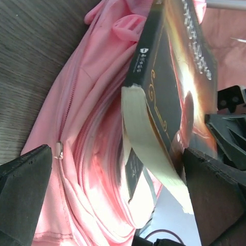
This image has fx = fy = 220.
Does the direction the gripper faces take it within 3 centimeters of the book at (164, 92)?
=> No.
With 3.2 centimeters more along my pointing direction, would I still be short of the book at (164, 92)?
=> No.
